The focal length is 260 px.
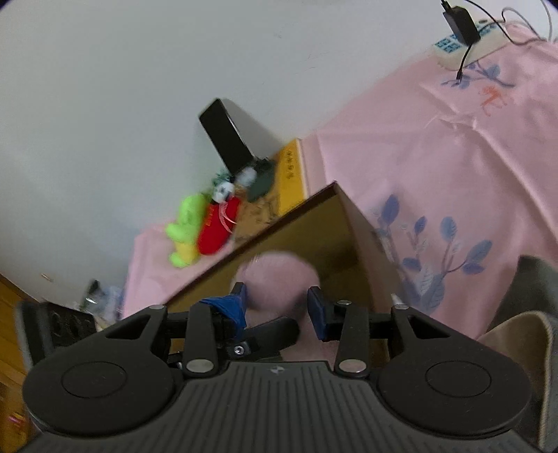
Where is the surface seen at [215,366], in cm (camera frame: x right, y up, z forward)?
(-1.6, -3.4, 5.6)

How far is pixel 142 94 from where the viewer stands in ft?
1.55

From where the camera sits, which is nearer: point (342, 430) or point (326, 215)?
point (342, 430)

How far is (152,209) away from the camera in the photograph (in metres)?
0.72

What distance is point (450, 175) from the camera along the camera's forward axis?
0.802ft

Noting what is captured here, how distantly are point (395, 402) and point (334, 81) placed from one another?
0.54 m

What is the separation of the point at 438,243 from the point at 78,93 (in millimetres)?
782

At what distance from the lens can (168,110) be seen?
508 mm

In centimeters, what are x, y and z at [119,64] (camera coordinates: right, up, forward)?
(-35.6, 36.2, 41.2)

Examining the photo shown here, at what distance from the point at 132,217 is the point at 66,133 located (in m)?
0.35

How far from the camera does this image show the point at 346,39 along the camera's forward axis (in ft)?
1.29

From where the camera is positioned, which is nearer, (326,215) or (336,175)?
(326,215)

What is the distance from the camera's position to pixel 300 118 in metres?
0.53

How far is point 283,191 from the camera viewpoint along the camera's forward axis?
18.63 inches

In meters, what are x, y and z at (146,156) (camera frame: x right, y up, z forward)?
(-0.341, 0.180, 0.591)

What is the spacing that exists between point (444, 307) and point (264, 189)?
407 mm

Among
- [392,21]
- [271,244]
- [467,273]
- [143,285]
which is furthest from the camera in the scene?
[143,285]

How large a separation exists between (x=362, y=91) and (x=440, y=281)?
42.9 centimetres

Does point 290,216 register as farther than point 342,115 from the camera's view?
No

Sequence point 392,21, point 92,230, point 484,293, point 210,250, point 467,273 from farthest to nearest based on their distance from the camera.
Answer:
point 92,230 → point 210,250 → point 392,21 → point 467,273 → point 484,293

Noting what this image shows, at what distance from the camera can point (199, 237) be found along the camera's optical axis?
0.57 metres

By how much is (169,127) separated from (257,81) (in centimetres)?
23.0

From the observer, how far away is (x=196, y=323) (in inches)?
2.92
